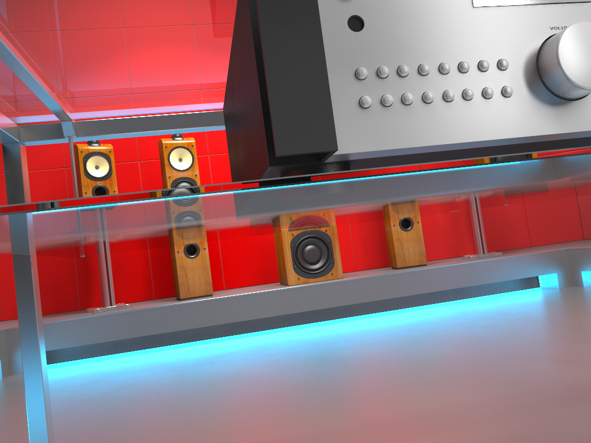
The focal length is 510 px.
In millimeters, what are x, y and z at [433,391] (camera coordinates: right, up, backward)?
(392, -486, -1458)

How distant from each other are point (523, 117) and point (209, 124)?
1.76ft

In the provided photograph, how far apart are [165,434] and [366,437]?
1.85 ft

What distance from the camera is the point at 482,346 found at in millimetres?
1951

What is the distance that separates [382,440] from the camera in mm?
1145

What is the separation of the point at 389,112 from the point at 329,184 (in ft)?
0.24

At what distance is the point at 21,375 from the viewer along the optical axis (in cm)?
267

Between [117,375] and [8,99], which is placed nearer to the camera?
[8,99]

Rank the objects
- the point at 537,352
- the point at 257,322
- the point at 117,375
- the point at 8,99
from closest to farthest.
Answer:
the point at 8,99
the point at 537,352
the point at 117,375
the point at 257,322

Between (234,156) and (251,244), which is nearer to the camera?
(234,156)

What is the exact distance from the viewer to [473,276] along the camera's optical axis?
3221mm

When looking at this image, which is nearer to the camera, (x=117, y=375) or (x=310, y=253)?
(x=117, y=375)

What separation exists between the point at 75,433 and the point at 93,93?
1207mm

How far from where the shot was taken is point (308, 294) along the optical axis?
9.92 ft

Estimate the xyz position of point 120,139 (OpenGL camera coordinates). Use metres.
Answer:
(-1.25, 0.59, -3.68)

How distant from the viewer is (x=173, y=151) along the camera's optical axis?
10.5ft

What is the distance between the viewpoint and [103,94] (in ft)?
2.27

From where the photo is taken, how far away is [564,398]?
1261mm

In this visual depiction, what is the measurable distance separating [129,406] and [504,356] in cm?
129

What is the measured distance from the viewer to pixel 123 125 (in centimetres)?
77

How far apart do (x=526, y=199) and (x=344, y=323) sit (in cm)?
234

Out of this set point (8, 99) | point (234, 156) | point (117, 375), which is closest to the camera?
point (234, 156)

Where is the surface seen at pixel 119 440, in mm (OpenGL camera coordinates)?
(-476, -594, -1386)
